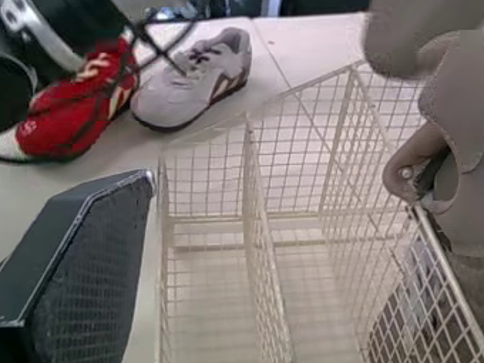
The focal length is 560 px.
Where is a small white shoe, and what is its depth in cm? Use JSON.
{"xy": [172, 98], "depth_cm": 57.7}
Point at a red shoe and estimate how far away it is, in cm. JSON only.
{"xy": [64, 131], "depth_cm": 52.8}
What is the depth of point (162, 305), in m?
0.357
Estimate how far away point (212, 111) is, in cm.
62.7
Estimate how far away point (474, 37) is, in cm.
21.2
